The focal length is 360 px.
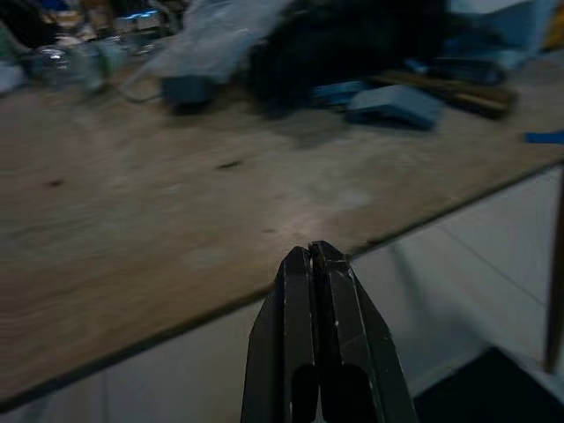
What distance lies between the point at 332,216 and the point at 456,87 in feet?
0.72

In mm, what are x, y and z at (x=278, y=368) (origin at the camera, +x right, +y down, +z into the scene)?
(-1, 30, 69)

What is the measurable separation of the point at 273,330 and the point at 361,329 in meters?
0.02

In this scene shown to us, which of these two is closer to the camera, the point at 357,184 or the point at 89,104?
the point at 357,184

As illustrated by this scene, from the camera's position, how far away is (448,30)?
0.42 m

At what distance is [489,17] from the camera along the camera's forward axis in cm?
39.3

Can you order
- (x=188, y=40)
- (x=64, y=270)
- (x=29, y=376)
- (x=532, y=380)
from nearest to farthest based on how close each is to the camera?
(x=29, y=376) → (x=64, y=270) → (x=188, y=40) → (x=532, y=380)

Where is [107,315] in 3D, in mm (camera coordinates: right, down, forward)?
(-94, 55, 189)

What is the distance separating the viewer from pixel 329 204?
245mm

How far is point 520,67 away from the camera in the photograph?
40.8 centimetres

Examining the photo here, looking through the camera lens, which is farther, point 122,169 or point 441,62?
point 441,62

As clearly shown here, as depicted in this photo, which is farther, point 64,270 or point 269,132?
point 269,132

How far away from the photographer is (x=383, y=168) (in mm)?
273

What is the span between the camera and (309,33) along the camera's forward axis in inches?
13.05

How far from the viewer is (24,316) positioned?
7.59 inches

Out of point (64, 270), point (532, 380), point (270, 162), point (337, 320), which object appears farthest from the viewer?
point (532, 380)

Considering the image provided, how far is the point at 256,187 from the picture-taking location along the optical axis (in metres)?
0.27

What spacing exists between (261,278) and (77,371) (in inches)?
3.83

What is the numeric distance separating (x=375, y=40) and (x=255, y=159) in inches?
7.99

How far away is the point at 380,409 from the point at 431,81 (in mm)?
382

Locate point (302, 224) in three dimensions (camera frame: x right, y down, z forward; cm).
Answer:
(1.0, 0.9, 23.2)

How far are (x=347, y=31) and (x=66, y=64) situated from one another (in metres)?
0.34

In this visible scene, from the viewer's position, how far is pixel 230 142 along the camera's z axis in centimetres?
32.7
